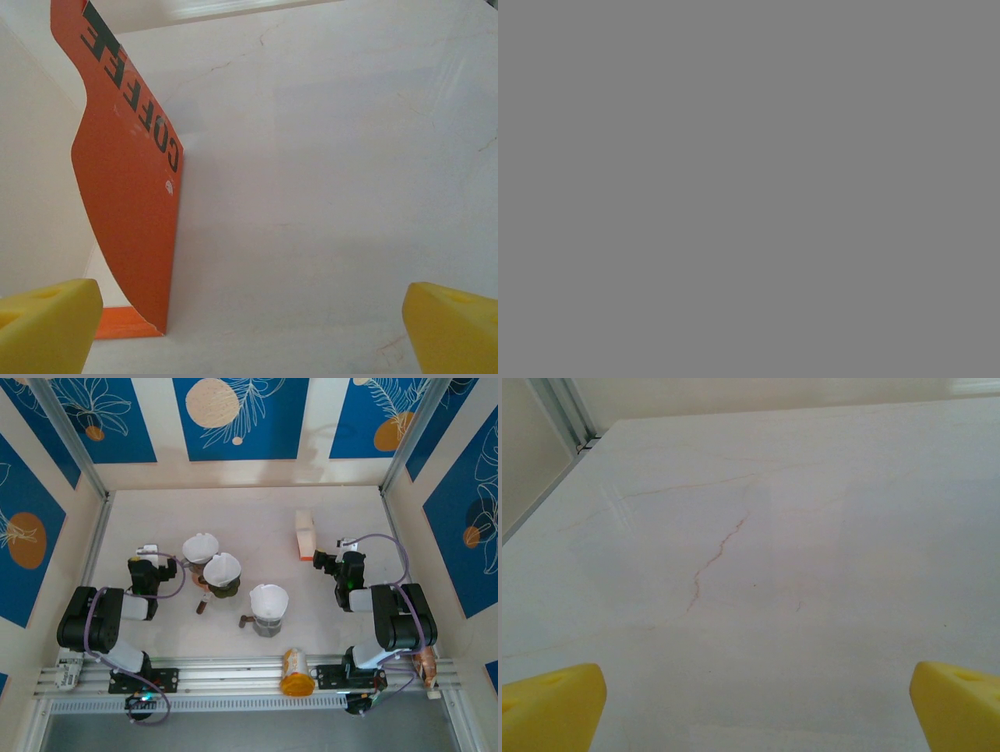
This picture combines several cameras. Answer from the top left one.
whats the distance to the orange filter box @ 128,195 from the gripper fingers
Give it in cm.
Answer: 7.7
